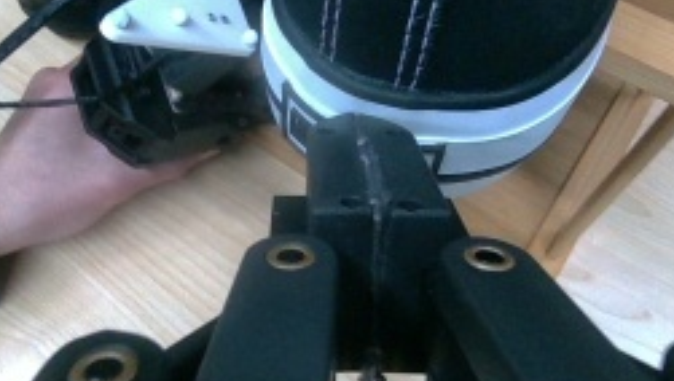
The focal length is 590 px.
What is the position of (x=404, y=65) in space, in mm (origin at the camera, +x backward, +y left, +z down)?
(-132, -15, -28)

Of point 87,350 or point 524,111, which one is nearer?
point 87,350

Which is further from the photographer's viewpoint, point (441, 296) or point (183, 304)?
point (183, 304)

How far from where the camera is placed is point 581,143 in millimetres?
370

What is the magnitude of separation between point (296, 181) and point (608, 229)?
7.20 inches

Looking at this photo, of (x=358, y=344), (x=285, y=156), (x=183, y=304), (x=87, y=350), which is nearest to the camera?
(x=87, y=350)

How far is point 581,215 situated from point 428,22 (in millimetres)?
202

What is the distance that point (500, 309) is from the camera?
0.216 feet

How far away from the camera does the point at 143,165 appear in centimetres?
27.7

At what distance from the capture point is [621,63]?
0.537 ft

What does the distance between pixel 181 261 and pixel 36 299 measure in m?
0.080

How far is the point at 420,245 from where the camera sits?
0.270 ft

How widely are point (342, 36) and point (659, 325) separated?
0.902ft

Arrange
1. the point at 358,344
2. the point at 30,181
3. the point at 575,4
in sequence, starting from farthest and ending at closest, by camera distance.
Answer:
the point at 30,181, the point at 575,4, the point at 358,344

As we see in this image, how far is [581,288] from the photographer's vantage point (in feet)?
1.092

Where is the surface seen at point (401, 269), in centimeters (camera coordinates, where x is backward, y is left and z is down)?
(-8.3, -0.9, 1.1)

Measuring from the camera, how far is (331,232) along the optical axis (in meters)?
0.082

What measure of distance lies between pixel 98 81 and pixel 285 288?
0.712 feet

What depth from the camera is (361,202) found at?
0.274 ft

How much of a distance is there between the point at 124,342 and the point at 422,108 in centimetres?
9.4

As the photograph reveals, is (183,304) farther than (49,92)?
Yes

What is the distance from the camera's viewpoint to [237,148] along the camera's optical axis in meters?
0.364

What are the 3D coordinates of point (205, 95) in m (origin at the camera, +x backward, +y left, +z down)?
(-0.278, 0.064, -0.046)
